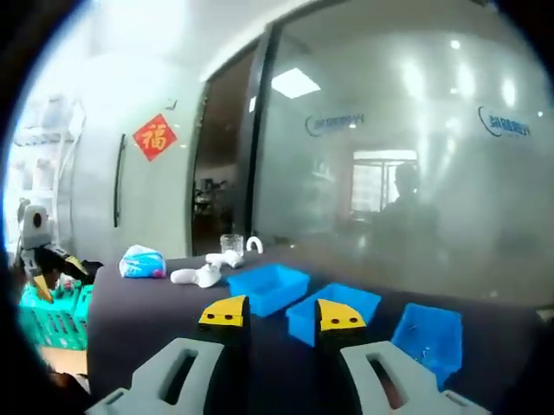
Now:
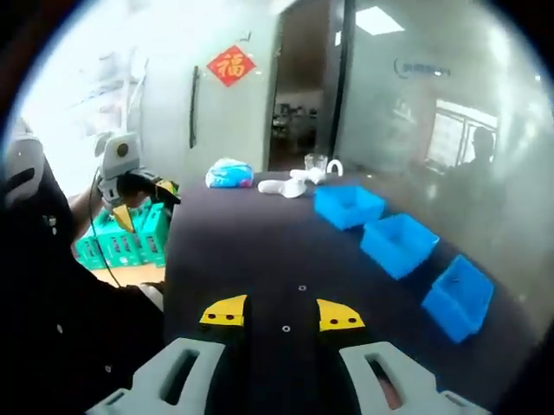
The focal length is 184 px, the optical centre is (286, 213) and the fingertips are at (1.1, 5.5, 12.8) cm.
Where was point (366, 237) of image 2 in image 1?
[292, 323]
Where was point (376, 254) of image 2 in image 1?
[309, 337]
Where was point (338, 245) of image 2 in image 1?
[267, 333]
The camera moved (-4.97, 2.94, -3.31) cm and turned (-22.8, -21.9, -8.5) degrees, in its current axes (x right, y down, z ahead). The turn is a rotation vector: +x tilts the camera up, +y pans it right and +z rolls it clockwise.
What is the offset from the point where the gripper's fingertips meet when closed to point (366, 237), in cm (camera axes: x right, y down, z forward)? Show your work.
Same point in image 1: (292, 323)
Lens distortion: too large to triangulate
Estimated depth: about 32.1 cm
Right of the camera: about 15.1 cm
Down from the camera: about 4.5 cm
Offset = (right, down, depth) - fingertips = (15.1, 4.5, 32.1) - (1.1, 5.5, 12.8) = (14.0, -1.0, 19.3) cm
Is that point where the fingertips would close? no
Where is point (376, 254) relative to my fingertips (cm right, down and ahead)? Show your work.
Same point in image 1: (309, 337)
Lens distortion: too large to triangulate
Estimated depth: about 30.2 cm
Right of the camera: about 16.4 cm
Down from the camera: about 7.5 cm
Offset = (right, down, depth) - fingertips = (16.4, 7.5, 30.2) - (1.1, 5.5, 12.8) = (15.3, 2.0, 17.4) cm
Is that point where the fingertips would close? no
